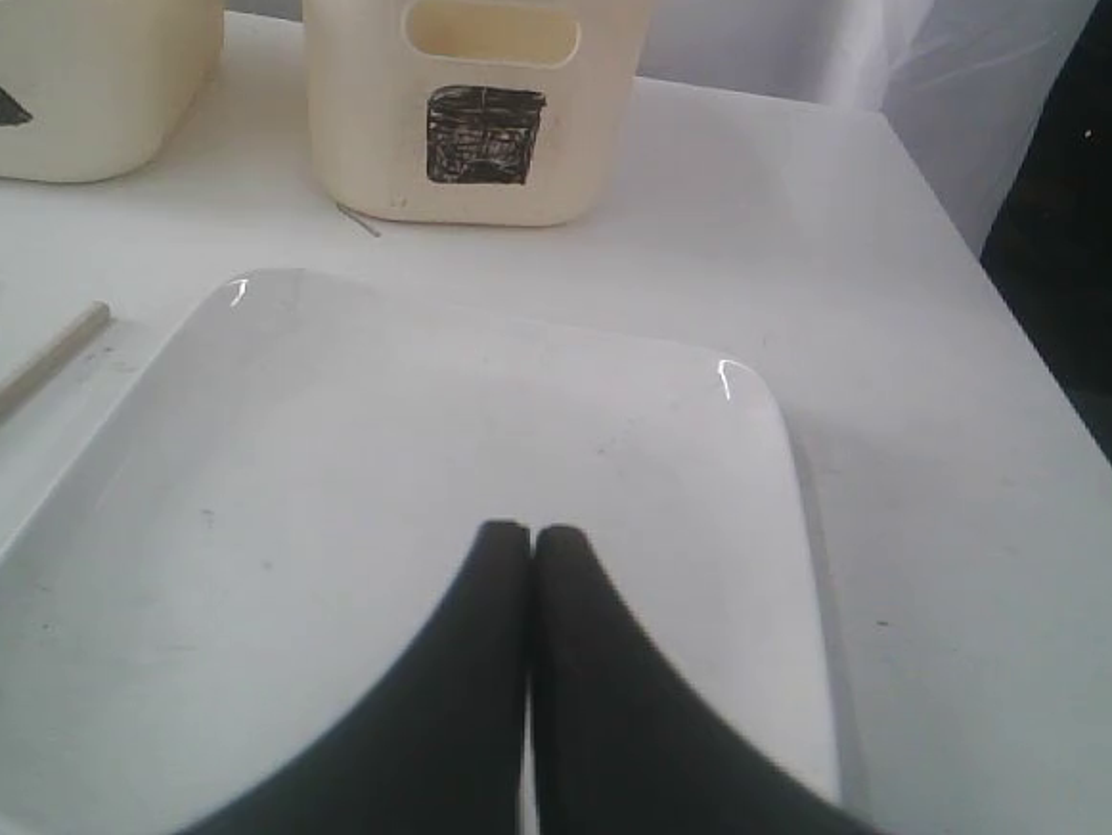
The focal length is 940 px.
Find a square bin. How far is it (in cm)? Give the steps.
Position in the image: (481, 77)
Edges: (309, 71), (636, 71)
Span in pixels = 636 - 309 = 327 px
True span ≈ 15.8 cm
Distance from the camera = focal length * true span / span in pixels = 940 * 15.8 / 327 = 45.4 cm
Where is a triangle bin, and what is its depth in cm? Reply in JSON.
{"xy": [58, 50], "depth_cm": 42.9}
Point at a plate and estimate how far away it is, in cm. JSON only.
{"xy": [404, 493], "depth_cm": 33.8}
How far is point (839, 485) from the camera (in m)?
0.373
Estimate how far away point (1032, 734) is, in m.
0.290
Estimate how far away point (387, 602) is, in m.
0.299
